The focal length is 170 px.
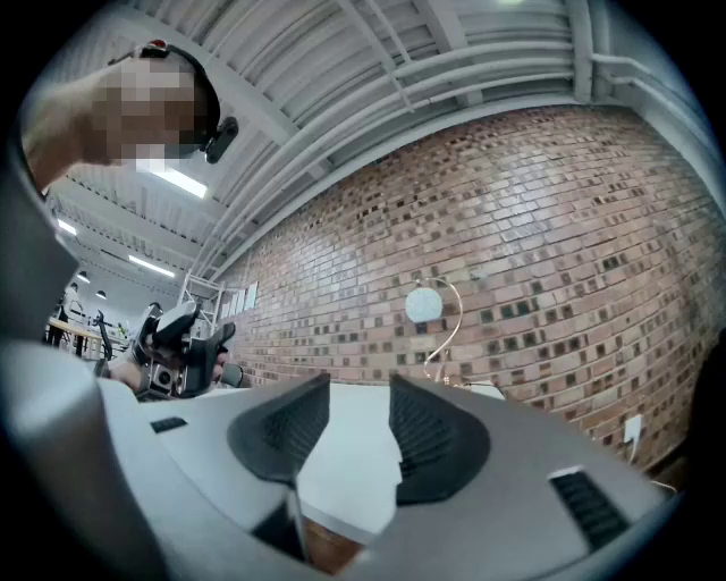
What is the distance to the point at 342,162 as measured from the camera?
1.77 metres

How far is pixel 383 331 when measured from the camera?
0.77m

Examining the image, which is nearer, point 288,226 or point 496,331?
point 496,331

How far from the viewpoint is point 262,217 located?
238.7 cm

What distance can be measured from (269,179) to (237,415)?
7.240ft

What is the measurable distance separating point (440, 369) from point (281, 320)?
1.09m

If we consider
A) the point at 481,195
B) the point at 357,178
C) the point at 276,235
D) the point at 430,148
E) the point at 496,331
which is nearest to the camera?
the point at 496,331

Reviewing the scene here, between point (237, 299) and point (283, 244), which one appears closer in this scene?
point (283, 244)

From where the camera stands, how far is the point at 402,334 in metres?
0.72

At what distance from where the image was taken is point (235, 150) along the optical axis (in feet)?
4.47

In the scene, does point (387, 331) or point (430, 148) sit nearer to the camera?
point (387, 331)

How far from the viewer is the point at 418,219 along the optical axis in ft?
2.80

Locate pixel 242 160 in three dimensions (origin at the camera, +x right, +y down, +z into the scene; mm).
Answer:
(-1440, -1561, 1503)

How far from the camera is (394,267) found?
845mm

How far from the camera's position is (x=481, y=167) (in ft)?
2.40

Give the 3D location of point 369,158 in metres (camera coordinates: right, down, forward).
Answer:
(0.058, -1.157, 1.277)

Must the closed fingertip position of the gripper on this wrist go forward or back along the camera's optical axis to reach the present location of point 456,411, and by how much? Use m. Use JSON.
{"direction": "back", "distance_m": 0.048}

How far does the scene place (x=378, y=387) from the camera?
0.66 metres

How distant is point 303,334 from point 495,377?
3.323 ft

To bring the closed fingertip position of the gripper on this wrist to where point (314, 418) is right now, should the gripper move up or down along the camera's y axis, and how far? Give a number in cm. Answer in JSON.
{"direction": "down", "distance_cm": 2.4}

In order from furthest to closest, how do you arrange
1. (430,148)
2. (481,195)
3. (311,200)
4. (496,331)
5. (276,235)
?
(276,235), (311,200), (430,148), (481,195), (496,331)

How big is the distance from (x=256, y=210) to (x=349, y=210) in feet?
4.57

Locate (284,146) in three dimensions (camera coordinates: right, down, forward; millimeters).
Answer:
(-698, -1283, 1182)

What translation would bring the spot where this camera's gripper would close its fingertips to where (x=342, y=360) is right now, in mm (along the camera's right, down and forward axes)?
(-98, 302, 731)

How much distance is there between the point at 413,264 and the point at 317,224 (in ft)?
3.11

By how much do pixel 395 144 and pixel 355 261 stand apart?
3.629ft

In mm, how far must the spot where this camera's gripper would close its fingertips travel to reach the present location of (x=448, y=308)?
652
